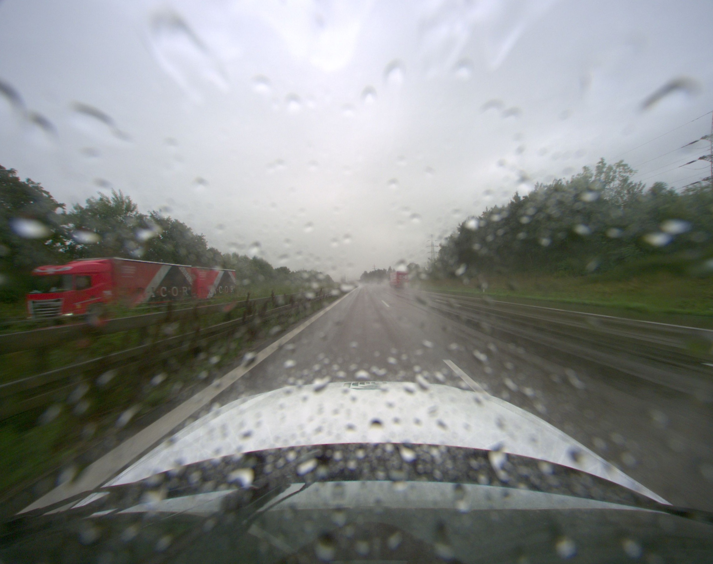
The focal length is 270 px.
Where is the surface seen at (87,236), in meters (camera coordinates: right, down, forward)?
(-32.28, -5.10, 31.39)

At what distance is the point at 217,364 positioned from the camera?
4902 millimetres

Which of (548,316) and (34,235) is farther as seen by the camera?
(34,235)

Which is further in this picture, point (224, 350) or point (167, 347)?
point (224, 350)

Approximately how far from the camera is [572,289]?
2210cm

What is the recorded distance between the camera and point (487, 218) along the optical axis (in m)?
41.2

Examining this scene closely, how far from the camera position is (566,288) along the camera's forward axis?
22.7 metres

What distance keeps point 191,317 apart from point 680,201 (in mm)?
26806

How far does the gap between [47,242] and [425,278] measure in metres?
52.6

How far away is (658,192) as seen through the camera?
20.0 m

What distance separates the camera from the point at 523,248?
3251cm

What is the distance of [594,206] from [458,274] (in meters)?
30.8

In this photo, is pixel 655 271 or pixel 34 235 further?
pixel 34 235

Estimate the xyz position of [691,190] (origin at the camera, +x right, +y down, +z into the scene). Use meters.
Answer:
(21.22, -5.72, 17.17)

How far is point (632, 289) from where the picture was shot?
17146mm

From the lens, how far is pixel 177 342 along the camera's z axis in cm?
448

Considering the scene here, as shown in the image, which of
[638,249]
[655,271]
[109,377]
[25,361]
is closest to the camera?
[109,377]

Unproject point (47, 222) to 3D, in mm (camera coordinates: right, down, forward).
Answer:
(-28785, -5191, 24465)

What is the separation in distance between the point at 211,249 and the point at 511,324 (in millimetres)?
62714

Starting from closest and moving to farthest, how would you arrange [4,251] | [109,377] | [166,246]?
[109,377] < [4,251] < [166,246]

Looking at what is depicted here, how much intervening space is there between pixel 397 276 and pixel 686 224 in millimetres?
42109

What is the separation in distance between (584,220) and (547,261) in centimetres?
597

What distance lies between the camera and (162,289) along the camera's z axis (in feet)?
69.5
